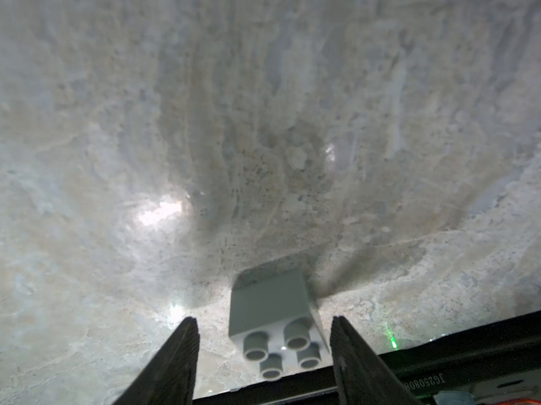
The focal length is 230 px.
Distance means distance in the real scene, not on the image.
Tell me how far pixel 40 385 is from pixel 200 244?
13.8 cm

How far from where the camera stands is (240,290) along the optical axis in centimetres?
9.5

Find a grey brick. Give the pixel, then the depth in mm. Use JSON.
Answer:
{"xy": [274, 316], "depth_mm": 81}

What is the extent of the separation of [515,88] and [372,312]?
97 millimetres

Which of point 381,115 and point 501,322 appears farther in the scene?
point 501,322

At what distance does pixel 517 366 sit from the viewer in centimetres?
14.7

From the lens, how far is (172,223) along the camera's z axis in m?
0.078

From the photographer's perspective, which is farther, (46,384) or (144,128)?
(46,384)

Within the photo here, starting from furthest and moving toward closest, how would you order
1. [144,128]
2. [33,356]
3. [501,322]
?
[501,322] → [33,356] → [144,128]

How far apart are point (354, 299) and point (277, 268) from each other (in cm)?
4.4

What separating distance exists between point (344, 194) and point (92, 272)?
0.323ft

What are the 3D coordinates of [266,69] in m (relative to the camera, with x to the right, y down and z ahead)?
(-0.001, -0.032, 0.058)

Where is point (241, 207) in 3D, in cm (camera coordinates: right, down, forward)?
(-1.0, 0.1, 7.8)

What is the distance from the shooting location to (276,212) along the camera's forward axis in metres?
0.080

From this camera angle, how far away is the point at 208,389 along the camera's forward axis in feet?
0.472

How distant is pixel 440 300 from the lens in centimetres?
11.7

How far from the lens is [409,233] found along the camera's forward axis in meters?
0.092

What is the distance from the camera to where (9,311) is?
0.092 meters
